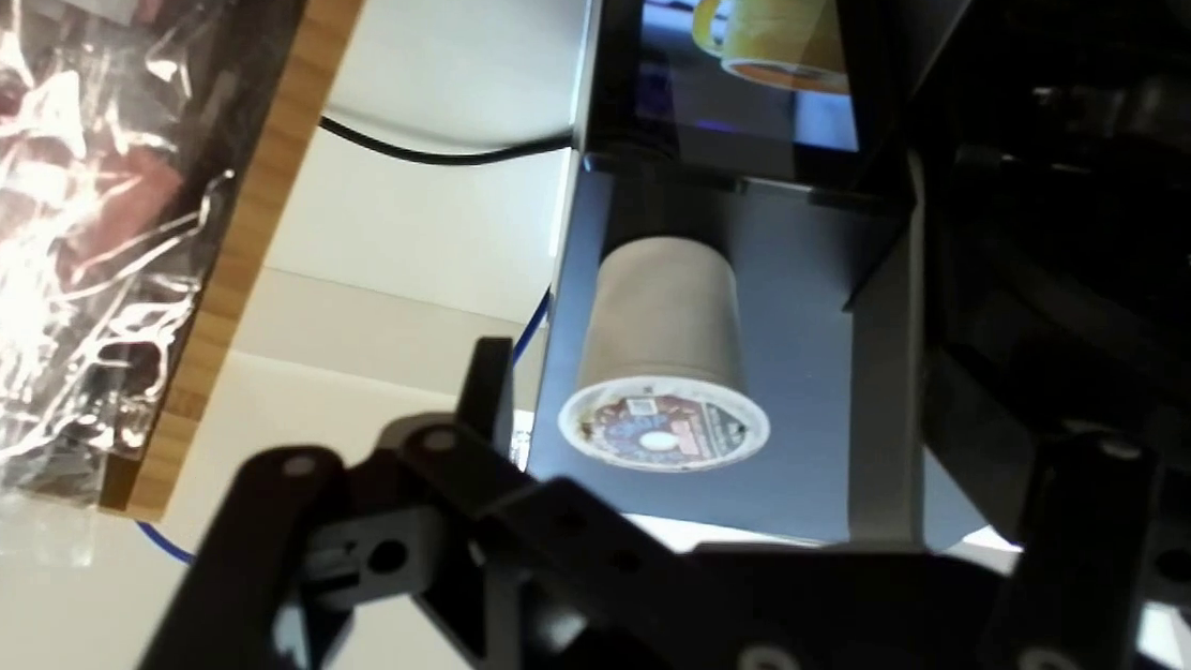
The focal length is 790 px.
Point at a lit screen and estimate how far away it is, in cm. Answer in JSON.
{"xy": [747, 38], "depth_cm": 21.4}
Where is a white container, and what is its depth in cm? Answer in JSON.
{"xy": [666, 327], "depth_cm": 18.0}
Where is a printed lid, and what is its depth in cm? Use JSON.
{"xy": [666, 426], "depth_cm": 18.4}
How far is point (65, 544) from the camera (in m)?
0.148
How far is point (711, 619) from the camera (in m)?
0.074
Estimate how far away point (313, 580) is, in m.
0.098
